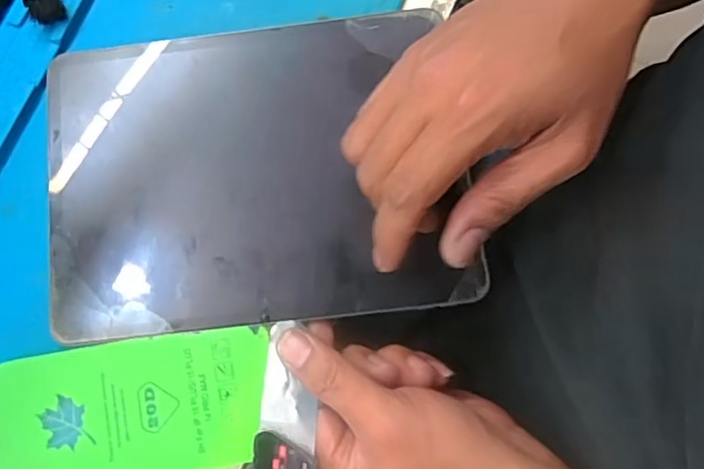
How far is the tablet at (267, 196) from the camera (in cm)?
33.9
